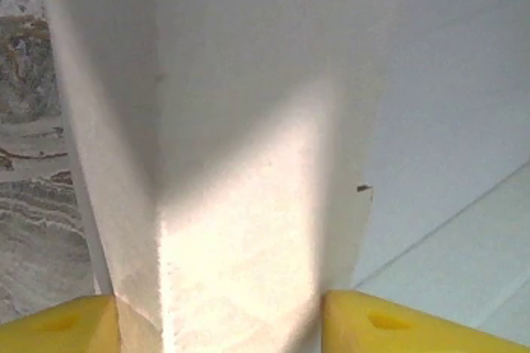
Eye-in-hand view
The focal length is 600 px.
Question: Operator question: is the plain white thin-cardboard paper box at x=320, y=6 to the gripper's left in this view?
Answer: no

